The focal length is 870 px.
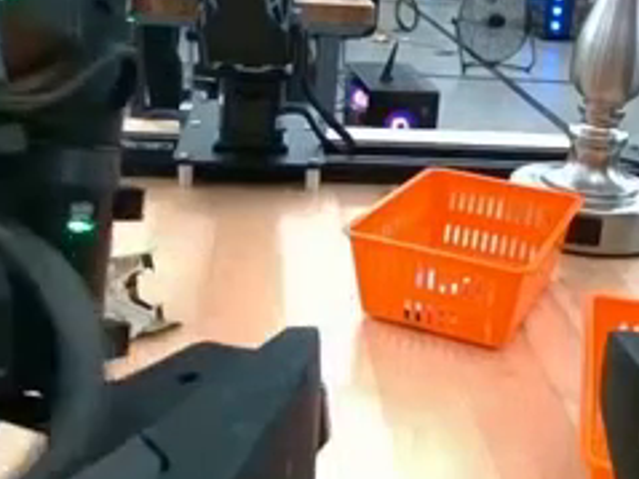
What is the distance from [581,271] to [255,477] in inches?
21.90

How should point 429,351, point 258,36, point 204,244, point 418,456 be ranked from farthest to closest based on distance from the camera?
point 258,36, point 204,244, point 429,351, point 418,456

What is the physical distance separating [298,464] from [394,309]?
1.395 feet

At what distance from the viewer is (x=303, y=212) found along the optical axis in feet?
2.252

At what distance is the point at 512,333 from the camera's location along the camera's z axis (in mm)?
493

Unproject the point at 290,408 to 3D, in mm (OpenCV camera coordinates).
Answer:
(-3, 17, 87)

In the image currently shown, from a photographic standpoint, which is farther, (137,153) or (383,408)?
(137,153)

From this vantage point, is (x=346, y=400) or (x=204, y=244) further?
(x=204, y=244)

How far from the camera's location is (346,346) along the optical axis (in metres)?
0.491

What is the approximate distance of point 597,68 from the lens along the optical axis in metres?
0.617

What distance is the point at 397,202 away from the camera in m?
0.561

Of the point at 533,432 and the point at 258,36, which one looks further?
the point at 258,36

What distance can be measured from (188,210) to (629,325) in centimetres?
36.7

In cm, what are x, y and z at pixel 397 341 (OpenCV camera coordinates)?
(4.5, 5.8, 49.9)

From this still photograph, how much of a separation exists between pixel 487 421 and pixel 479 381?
0.038 m

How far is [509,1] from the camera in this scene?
13.530 ft

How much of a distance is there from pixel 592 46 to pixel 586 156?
0.272 feet

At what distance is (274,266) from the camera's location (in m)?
0.590

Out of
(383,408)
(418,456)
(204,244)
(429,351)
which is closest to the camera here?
(418,456)

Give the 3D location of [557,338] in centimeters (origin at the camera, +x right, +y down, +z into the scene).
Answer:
(14.2, 5.9, 50.8)

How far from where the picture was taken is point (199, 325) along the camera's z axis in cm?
50.9

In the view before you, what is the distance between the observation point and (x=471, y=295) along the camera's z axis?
48.5 cm

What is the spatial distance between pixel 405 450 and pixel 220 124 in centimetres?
42.5
